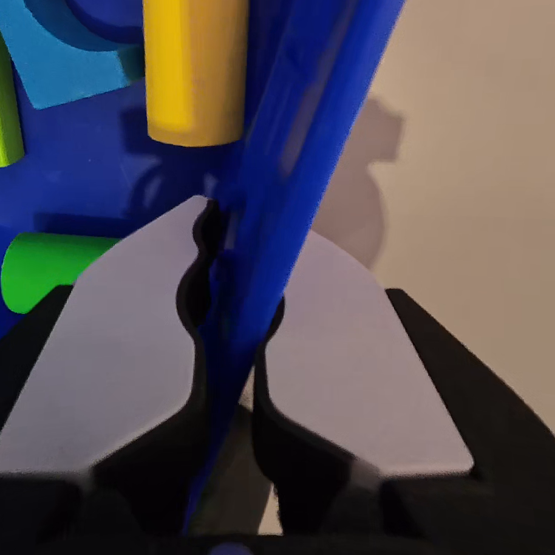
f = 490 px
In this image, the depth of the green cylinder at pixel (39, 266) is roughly 15.9cm.
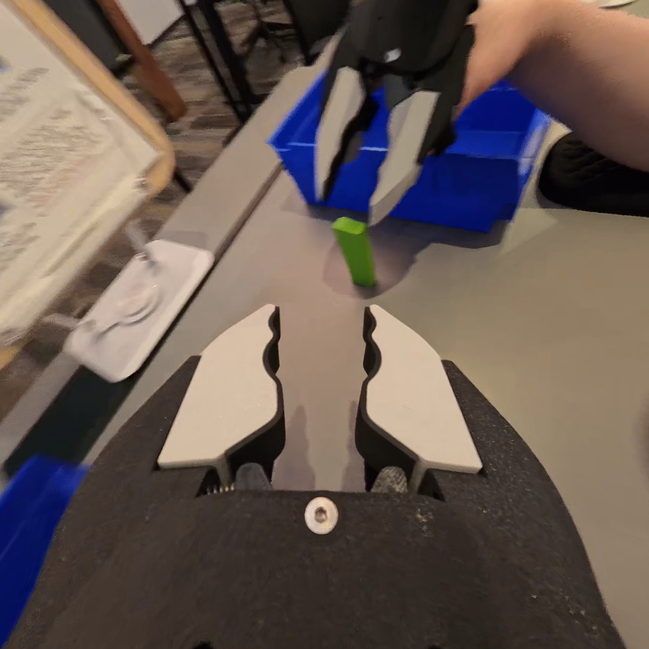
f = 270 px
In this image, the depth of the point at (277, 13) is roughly 299.0cm.
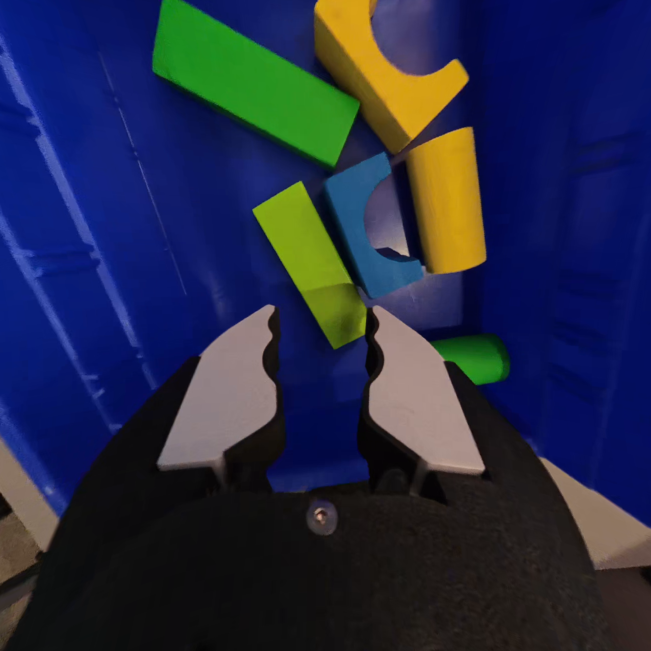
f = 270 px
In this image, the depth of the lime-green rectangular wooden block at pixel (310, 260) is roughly 15.0cm.
